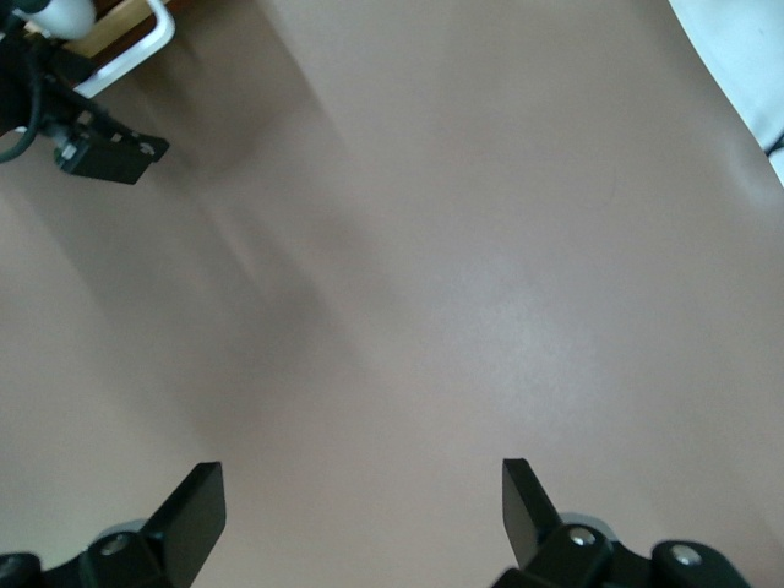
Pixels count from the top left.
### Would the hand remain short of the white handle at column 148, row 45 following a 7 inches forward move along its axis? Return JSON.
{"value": true}

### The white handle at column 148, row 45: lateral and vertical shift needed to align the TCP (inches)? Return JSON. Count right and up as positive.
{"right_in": -7.5, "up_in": 9.4}

